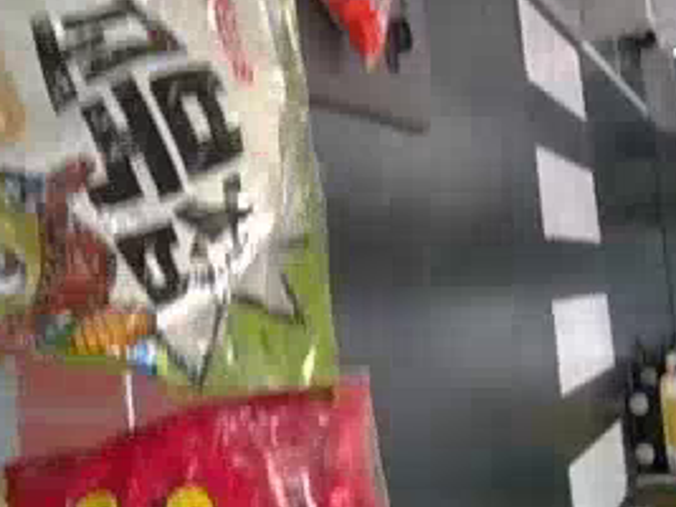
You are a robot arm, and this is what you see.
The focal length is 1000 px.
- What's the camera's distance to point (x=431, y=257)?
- It's about 4.076 metres away.
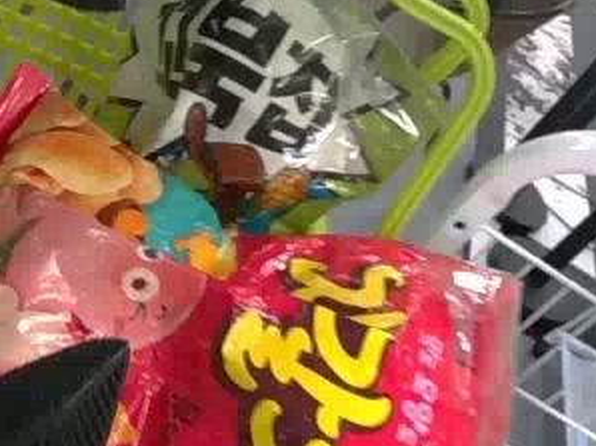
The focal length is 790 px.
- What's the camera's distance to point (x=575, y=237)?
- It's about 2.118 metres away.
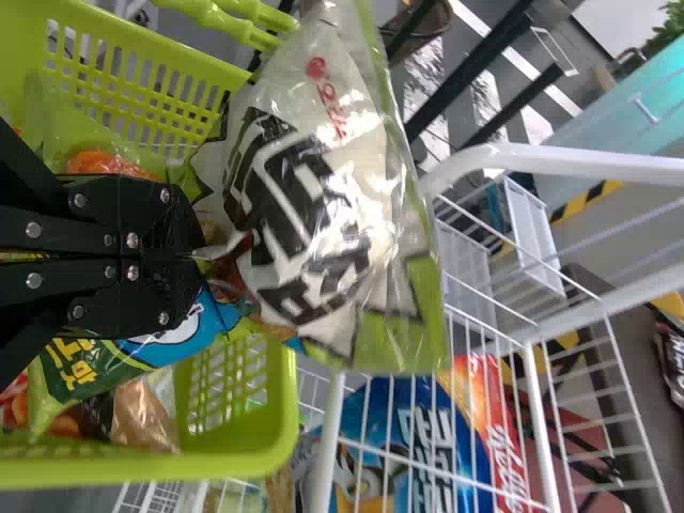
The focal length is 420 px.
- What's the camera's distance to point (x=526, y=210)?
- It's about 1.846 metres away.
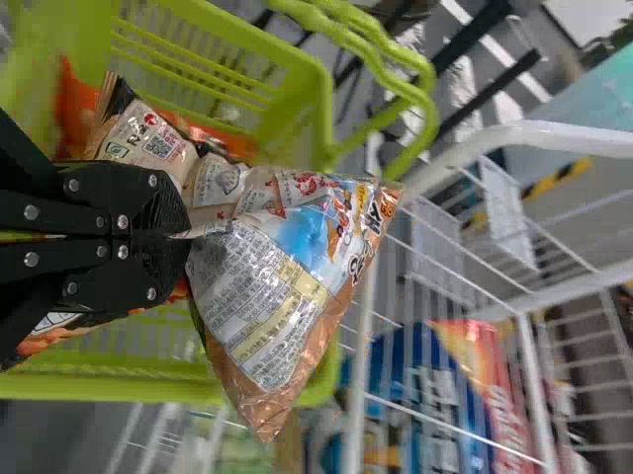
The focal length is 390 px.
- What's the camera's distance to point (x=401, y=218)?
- It's about 2.046 metres away.
